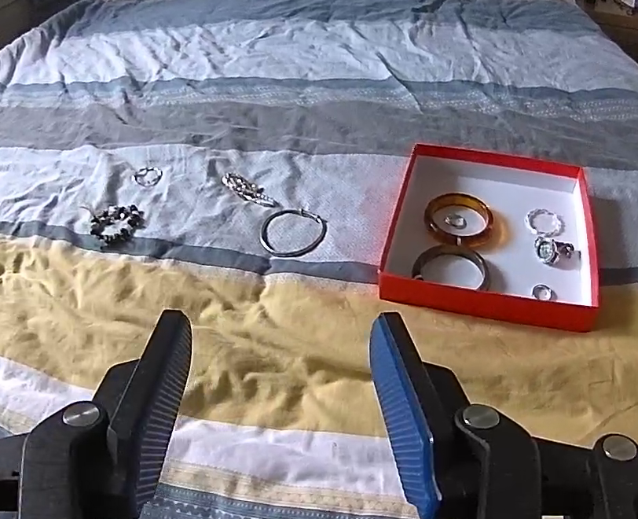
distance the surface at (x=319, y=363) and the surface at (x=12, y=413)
27.3 cm
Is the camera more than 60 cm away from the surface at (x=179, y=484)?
no
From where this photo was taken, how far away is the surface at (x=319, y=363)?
39.9 cm
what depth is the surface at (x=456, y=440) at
7.7 cm
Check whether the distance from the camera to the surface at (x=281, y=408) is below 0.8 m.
yes
